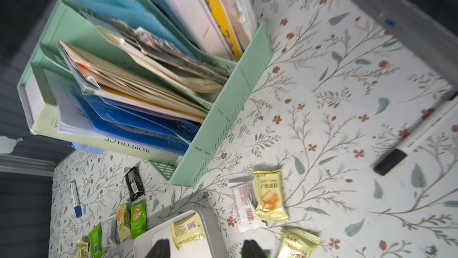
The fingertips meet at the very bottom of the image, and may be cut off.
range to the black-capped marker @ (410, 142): 9.2 inches.
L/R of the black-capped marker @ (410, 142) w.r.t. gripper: Right.
